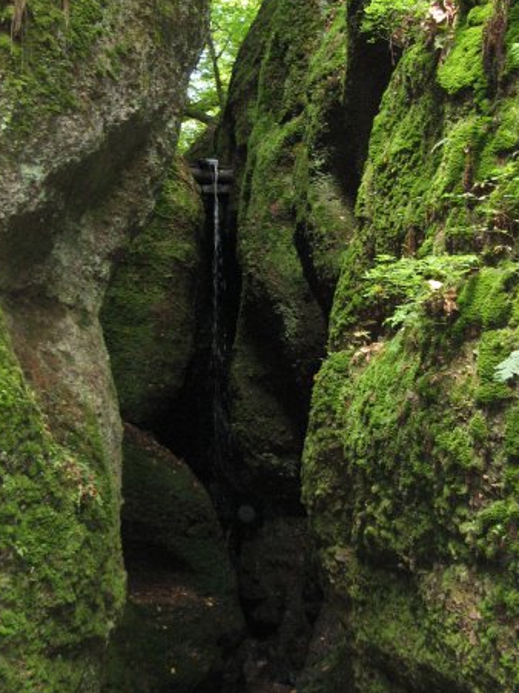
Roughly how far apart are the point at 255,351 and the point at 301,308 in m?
1.35

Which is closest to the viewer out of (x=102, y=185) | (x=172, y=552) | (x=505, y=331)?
(x=505, y=331)

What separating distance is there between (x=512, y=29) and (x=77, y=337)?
173 inches

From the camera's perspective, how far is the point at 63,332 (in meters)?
6.81

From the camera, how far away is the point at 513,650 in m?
3.99

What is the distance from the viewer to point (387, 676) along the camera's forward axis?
5.27 m

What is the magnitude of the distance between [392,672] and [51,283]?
13.7ft

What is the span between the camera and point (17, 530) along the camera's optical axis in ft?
16.3

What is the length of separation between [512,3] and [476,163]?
103 centimetres

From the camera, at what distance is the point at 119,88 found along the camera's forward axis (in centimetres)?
693

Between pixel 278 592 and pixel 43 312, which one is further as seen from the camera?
pixel 278 592

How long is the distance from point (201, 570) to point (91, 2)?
668 cm

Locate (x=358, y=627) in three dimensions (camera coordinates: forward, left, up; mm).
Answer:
(5515, -689, -1932)

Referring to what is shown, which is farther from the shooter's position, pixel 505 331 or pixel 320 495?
pixel 320 495

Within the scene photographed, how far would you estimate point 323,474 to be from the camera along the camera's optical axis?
6.20 metres

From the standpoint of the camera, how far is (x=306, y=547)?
10.7 meters

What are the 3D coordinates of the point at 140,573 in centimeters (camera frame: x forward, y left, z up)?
(967, 144, -273)

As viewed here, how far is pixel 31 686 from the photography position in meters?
4.86

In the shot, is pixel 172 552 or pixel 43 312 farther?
pixel 172 552

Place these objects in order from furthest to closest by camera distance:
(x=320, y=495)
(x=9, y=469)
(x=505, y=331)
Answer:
(x=320, y=495)
(x=9, y=469)
(x=505, y=331)

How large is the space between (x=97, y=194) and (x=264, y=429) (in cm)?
442

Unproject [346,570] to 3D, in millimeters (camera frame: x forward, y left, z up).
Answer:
(5786, -637, -1627)

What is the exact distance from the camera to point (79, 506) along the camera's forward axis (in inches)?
222
